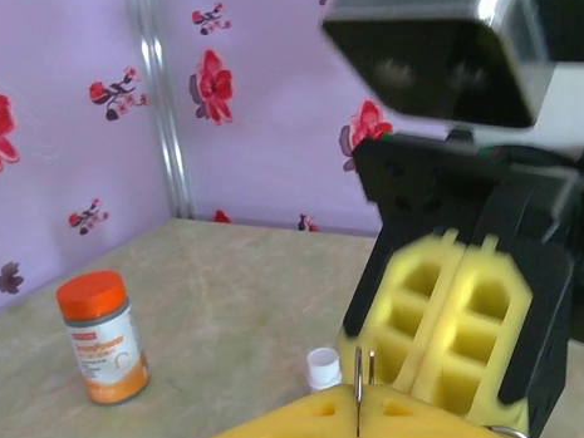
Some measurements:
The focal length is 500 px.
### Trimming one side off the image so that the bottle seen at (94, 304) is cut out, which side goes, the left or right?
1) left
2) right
1

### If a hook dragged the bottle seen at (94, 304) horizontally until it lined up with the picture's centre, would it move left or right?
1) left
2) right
2

